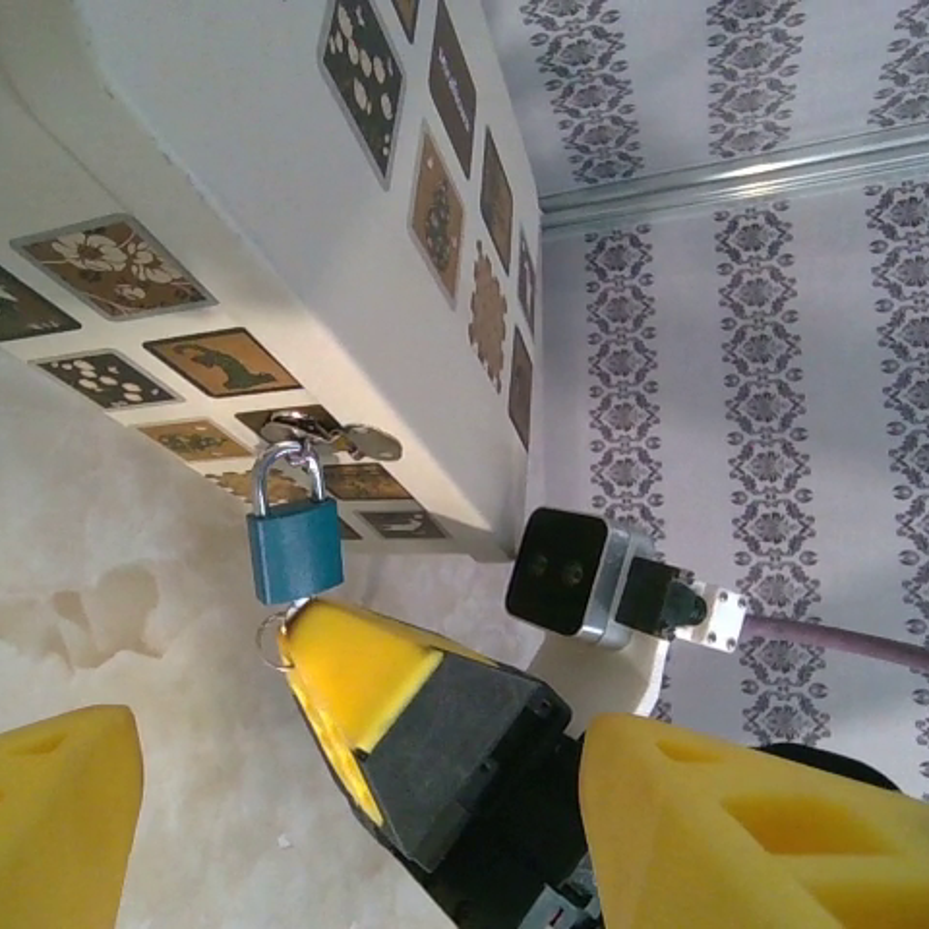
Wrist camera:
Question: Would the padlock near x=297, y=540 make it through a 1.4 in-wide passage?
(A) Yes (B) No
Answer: A

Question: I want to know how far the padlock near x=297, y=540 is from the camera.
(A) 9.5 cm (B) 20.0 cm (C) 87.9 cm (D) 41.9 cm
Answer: B

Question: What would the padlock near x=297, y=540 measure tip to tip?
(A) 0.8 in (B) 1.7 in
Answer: B

